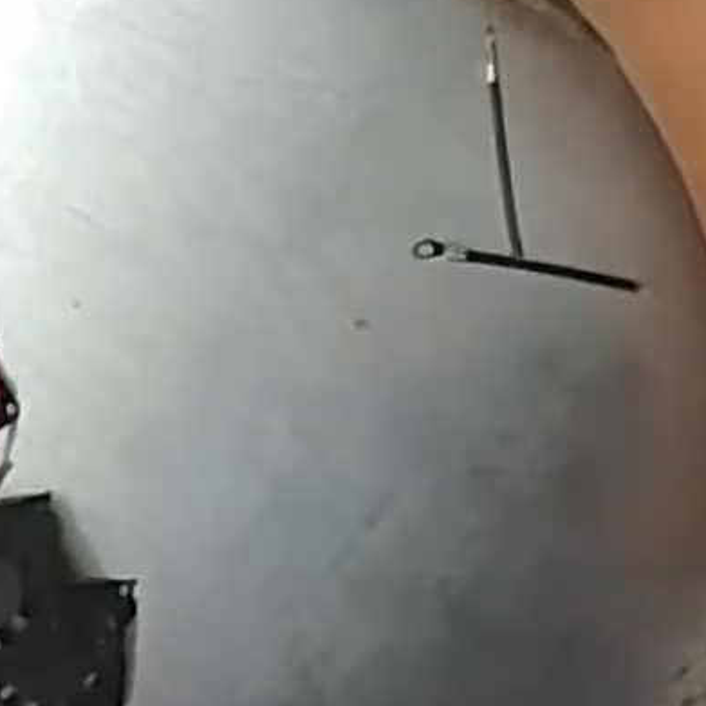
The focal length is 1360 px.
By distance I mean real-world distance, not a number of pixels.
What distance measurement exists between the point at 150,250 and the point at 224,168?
3.5 cm

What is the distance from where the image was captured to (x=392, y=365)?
0.446 m

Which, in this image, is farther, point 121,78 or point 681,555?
point 681,555

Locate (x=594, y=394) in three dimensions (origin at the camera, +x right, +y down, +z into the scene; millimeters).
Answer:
(78, 13, 459)

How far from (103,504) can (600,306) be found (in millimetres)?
175

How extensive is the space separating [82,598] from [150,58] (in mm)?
178

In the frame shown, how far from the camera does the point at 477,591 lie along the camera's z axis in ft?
1.526

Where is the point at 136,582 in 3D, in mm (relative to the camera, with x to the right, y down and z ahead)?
(-72, 76, 453)

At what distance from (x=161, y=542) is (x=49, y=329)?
81 millimetres

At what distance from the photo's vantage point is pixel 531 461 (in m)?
0.460

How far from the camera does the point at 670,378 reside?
461mm

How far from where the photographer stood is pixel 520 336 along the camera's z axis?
45.2 centimetres

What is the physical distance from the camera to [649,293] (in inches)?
17.85

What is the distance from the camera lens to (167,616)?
456mm

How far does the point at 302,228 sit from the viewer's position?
43.5cm

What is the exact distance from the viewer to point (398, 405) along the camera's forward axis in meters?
0.448

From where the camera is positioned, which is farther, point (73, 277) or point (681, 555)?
point (681, 555)

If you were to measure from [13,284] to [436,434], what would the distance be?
0.478 feet

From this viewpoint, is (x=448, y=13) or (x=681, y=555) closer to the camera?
(x=448, y=13)

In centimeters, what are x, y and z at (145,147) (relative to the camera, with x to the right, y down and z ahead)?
(-6.6, -6.6, 42.5)

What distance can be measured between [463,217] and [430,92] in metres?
0.041
